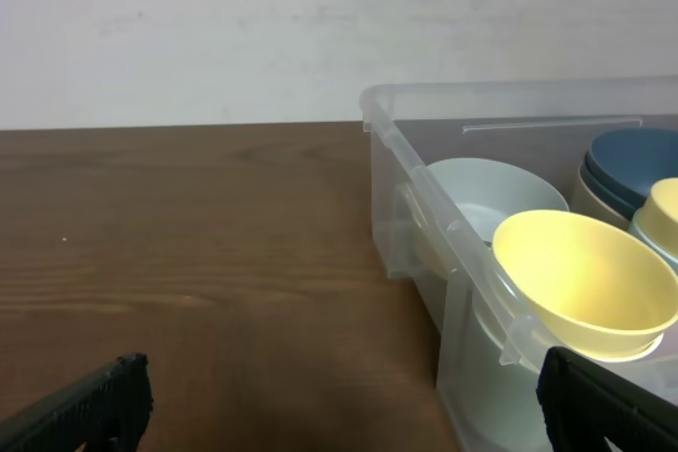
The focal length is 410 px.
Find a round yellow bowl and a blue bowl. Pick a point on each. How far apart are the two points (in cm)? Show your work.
Round yellow bowl: pixel (598, 283), depth ≈ 19.9 cm
Blue bowl: pixel (637, 157), depth ≈ 38.0 cm
Difference across the image ≈ 18.0 cm
Depth difference = 38.0 − 19.9 = 18.1 cm
Total distance = √(difference across the image² + depth difference²) = √(18.0² + 18.1²) = 25.5 cm
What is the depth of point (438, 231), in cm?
19.7
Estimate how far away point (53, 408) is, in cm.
6.7
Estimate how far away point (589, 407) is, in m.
0.066
